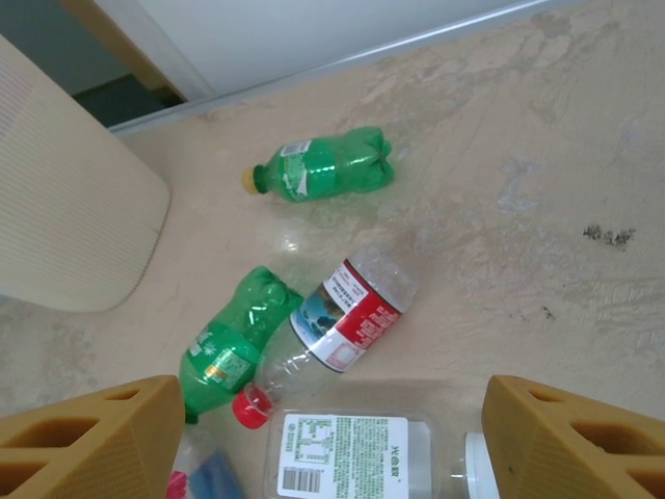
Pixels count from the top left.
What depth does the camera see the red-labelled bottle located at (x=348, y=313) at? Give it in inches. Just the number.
11.5

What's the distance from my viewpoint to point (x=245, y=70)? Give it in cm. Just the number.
68.1

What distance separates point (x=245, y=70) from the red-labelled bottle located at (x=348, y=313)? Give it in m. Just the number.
0.540

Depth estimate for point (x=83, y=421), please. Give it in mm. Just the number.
71

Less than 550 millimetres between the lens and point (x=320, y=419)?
yes

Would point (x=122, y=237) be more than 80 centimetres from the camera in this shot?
no

